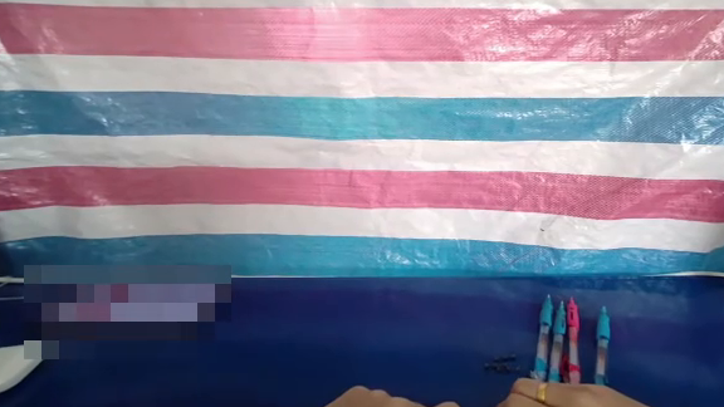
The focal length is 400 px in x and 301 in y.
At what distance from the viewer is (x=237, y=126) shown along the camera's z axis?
1.813 ft

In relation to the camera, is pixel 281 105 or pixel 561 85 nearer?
pixel 561 85

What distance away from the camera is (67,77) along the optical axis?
21.57 inches

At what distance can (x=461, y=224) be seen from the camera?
1.857 ft

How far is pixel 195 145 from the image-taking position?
0.584 metres

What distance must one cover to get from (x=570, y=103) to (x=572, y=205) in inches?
6.98

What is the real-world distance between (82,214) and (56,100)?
211 mm

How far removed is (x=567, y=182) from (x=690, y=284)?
0.244 metres

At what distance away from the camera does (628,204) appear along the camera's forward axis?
1.522 feet

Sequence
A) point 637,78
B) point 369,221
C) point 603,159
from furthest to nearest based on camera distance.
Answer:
point 369,221 → point 603,159 → point 637,78

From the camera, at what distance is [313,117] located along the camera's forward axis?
0.509 m

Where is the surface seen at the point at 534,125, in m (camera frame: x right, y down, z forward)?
(0.210, -0.122, 0.456)

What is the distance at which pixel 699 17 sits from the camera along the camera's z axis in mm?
345

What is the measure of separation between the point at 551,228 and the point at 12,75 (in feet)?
2.358

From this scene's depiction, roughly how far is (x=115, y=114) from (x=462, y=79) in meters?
0.451

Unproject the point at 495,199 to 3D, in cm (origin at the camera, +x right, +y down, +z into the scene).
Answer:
(17.7, -0.4, 53.1)

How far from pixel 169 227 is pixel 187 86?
0.271m

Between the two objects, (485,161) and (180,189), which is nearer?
(485,161)

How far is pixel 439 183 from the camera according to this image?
1.740 feet

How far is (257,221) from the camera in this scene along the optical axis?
63.0 centimetres

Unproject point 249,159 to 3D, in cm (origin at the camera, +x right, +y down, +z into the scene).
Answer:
(-15.0, -8.1, 58.4)

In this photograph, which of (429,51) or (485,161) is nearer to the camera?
(429,51)

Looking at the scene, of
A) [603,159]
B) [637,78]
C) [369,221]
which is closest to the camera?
[637,78]
